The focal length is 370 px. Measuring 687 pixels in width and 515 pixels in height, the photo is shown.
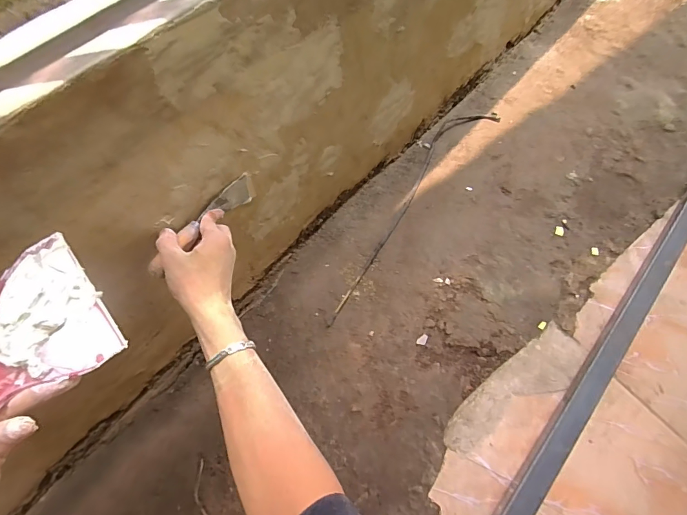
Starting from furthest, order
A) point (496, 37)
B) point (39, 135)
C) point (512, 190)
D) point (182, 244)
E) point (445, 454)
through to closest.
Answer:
point (496, 37) → point (512, 190) → point (445, 454) → point (182, 244) → point (39, 135)

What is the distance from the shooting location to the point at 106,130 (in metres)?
0.345

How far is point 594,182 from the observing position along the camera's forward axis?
813 millimetres

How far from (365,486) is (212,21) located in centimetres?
62.1

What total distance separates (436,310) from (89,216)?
541 millimetres

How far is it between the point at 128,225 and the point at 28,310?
173 mm

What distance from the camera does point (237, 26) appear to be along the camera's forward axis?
0.379 m

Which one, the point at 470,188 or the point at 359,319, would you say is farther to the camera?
the point at 470,188

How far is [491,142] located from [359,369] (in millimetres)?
618

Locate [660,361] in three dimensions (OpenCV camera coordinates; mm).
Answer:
(516, 169, 607)

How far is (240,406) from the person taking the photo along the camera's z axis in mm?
351

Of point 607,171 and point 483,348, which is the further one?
point 607,171

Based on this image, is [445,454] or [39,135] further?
[445,454]

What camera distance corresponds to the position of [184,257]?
1.314 ft

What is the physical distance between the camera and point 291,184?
23.96 inches

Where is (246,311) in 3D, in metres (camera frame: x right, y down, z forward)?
(-0.183, 0.102, 0.708)

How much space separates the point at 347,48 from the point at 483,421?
0.591 metres

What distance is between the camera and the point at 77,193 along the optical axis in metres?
0.358

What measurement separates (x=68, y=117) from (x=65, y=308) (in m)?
0.165

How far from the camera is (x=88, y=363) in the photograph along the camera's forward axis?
0.254 meters

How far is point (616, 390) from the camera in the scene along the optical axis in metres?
0.590

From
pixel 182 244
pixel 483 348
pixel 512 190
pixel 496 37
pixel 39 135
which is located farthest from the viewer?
pixel 496 37

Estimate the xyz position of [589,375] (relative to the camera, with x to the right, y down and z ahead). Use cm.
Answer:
(37.4, 18.0, 56.6)
